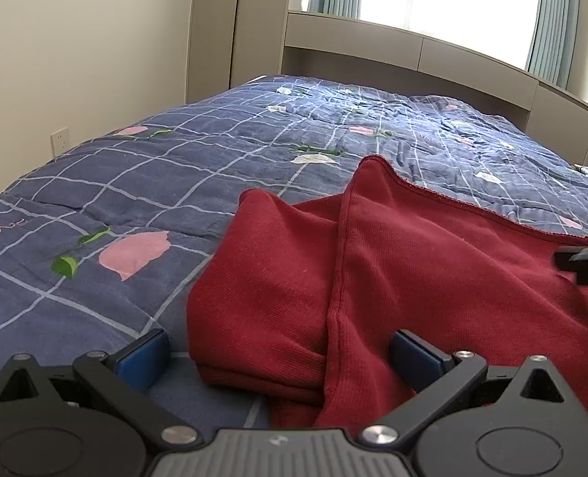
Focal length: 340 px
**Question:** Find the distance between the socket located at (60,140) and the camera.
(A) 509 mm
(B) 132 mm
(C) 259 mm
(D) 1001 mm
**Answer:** (D)

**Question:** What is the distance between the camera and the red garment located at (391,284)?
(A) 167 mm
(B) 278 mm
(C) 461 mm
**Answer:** (A)

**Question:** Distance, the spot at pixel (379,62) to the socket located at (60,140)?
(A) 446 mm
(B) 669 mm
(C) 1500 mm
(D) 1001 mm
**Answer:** (C)

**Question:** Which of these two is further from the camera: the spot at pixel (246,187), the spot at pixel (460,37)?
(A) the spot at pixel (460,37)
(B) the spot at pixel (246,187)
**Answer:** (A)

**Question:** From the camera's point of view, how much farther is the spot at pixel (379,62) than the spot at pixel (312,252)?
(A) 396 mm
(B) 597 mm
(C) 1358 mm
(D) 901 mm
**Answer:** (C)

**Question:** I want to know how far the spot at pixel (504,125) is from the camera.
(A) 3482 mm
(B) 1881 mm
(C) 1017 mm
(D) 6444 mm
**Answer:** (C)

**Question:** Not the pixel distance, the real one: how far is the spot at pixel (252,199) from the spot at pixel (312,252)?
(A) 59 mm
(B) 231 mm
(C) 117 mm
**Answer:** (A)

